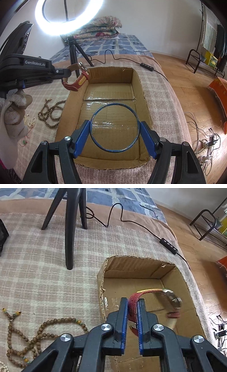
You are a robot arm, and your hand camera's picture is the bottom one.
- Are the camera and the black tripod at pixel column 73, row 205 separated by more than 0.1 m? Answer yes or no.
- Yes.
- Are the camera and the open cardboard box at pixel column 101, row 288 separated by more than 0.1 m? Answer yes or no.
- Yes.
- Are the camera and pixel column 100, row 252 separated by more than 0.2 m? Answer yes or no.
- Yes.
